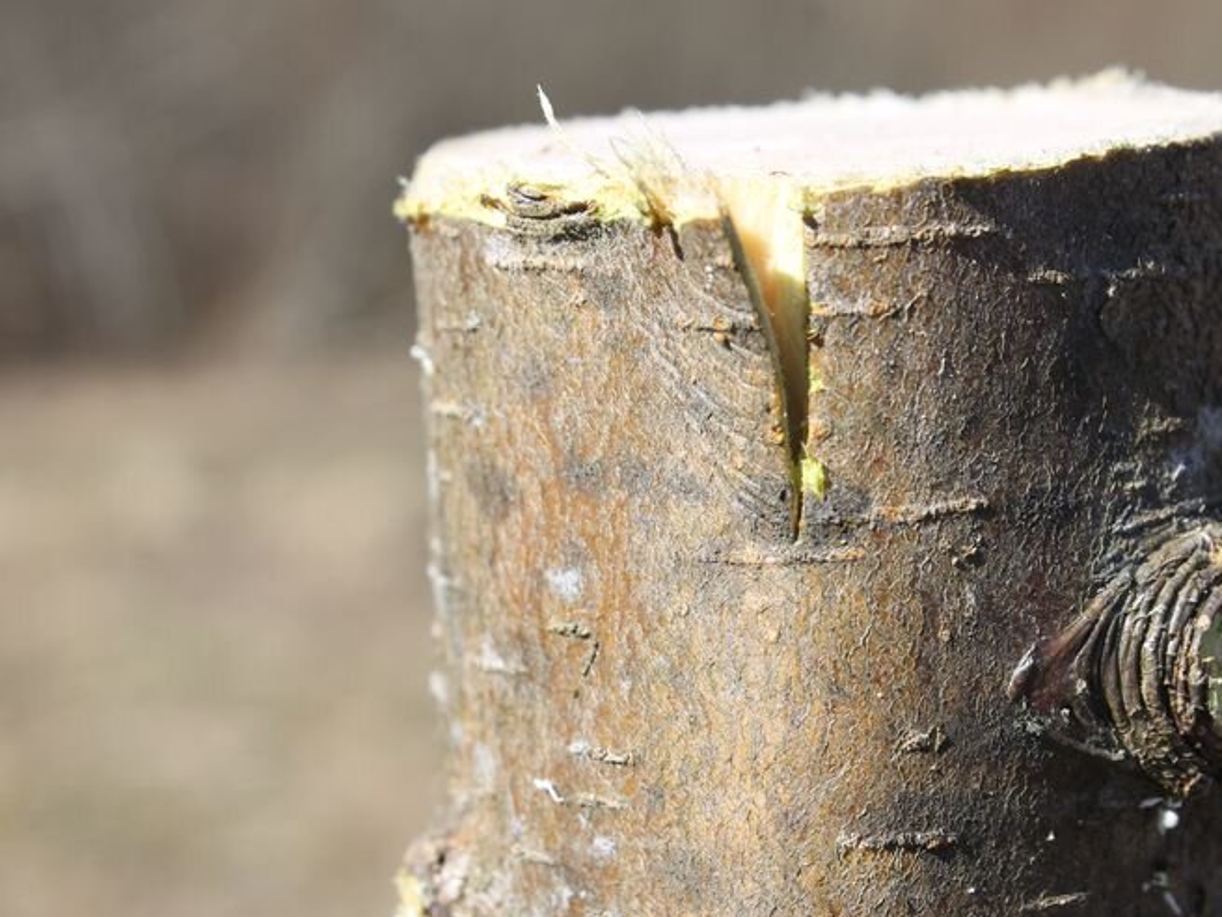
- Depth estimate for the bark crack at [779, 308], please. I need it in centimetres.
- Roughly 29.5cm.
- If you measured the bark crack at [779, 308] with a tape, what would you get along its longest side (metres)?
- Roughly 0.038m.
